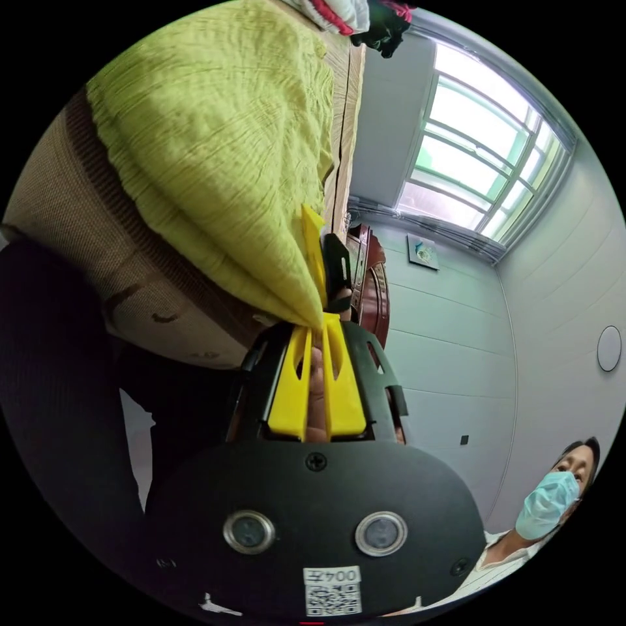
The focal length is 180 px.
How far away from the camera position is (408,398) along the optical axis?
1.673 m

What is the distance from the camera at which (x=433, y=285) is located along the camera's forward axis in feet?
7.371

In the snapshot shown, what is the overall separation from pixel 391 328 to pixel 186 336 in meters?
2.105

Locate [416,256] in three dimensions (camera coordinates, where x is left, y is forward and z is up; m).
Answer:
(-1.515, 2.424, 0.925)

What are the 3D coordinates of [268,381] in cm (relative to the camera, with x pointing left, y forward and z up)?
(2.1, 7.7, -2.8)

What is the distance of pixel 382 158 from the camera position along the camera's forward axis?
1729 mm

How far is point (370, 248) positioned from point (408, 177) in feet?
3.947

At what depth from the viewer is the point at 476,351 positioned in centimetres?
187.4

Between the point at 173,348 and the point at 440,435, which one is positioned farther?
the point at 440,435

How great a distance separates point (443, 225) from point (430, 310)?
1.516 m

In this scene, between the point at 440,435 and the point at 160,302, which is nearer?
the point at 160,302

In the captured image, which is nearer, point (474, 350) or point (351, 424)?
point (351, 424)

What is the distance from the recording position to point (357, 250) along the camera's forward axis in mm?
2098

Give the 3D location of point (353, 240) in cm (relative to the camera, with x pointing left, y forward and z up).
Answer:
(-47.7, 212.9, 95.7)

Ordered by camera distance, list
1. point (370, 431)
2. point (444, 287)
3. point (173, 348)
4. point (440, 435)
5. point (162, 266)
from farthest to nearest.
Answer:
point (444, 287) > point (440, 435) > point (173, 348) > point (162, 266) > point (370, 431)

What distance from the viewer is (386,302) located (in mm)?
2067

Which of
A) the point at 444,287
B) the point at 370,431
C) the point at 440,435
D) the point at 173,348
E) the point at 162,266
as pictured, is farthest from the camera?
the point at 444,287

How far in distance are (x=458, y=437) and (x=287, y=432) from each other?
2.588m

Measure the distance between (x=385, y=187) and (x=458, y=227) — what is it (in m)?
1.367

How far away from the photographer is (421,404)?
1669 mm

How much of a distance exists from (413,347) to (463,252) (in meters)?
2.264

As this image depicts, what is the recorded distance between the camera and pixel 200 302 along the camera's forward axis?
127mm

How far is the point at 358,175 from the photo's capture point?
2.043m
